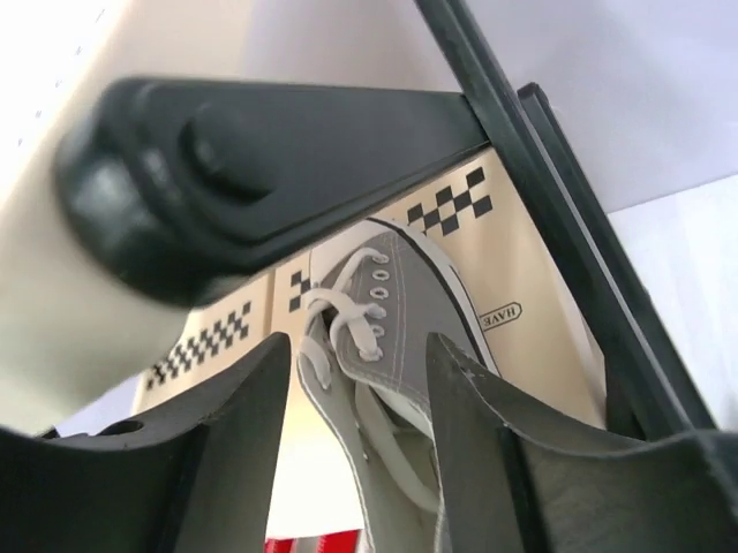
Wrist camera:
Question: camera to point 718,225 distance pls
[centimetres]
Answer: 38.8 cm.

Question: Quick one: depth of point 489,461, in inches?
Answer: It's roughly 2.9 in from the lens.

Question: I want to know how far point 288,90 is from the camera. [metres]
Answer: Roughly 0.069 m from the viewpoint.

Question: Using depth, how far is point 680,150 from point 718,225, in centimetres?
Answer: The distance is about 7.5 cm.

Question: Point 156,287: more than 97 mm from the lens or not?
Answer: Nope

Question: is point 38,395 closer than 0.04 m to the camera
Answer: Nope

